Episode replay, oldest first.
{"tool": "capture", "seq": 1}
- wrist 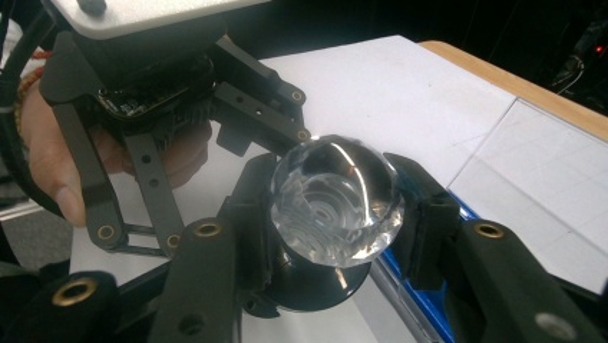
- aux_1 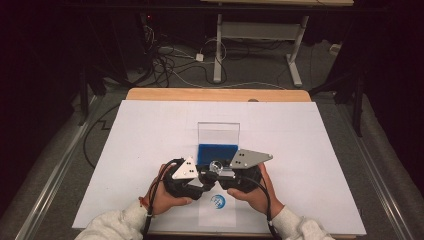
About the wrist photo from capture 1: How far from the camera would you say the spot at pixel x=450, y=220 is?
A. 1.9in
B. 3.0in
B.
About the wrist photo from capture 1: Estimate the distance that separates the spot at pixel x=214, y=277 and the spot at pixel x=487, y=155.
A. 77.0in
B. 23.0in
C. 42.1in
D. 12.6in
D.
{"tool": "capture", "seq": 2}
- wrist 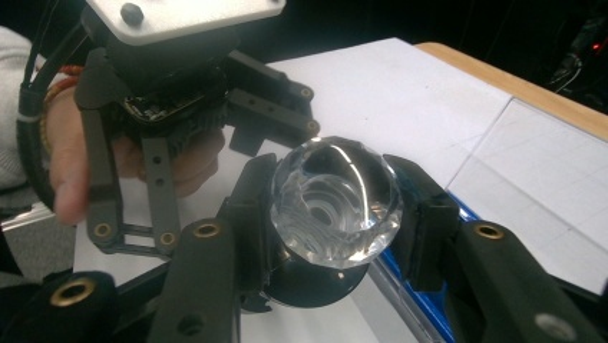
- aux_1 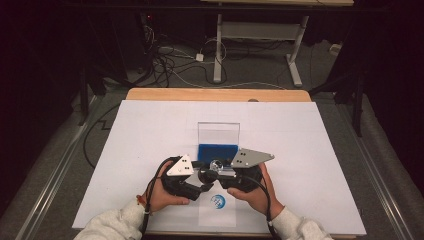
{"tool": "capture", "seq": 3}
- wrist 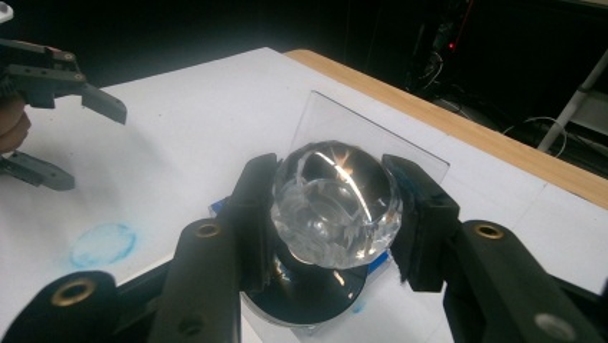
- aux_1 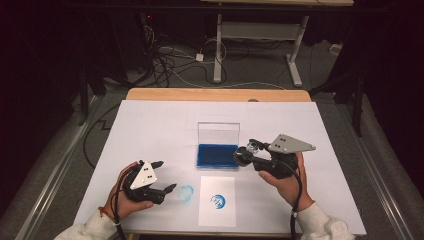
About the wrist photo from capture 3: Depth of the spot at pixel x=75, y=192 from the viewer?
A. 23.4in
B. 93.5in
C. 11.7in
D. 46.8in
C.
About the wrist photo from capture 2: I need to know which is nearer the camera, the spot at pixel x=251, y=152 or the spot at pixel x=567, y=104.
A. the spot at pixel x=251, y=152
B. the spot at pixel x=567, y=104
A.
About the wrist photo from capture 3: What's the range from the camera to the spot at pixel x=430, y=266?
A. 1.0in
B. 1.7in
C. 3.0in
C.
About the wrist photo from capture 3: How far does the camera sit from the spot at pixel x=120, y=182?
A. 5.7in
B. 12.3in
B.
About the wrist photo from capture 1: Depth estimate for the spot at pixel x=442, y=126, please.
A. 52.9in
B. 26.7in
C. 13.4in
C.
